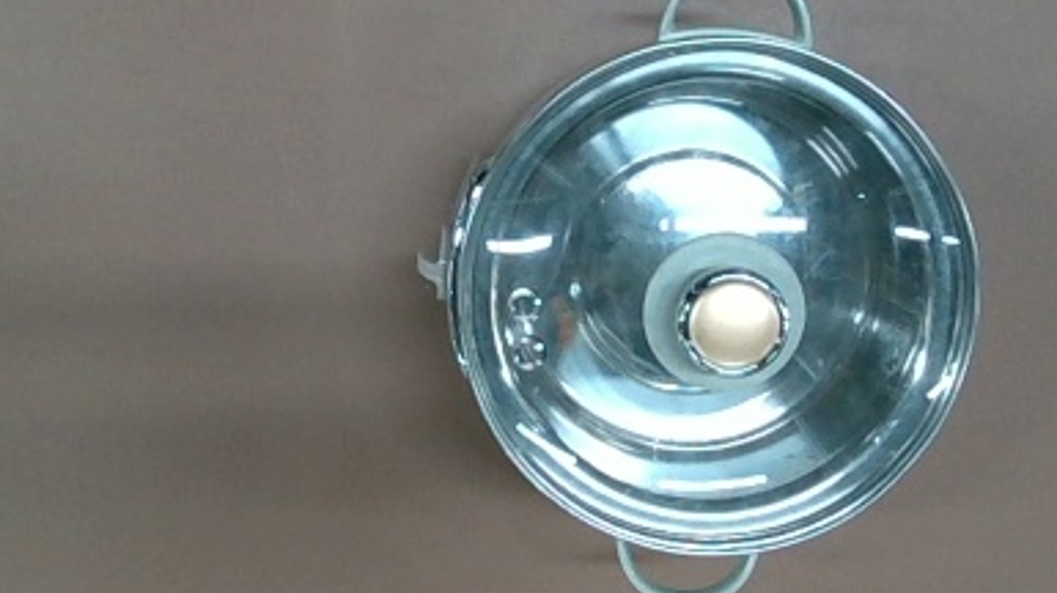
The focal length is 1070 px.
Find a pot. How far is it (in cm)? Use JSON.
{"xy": [712, 297], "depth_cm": 48.0}
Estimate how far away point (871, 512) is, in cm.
63.0
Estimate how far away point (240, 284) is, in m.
0.615
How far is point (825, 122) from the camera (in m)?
0.557
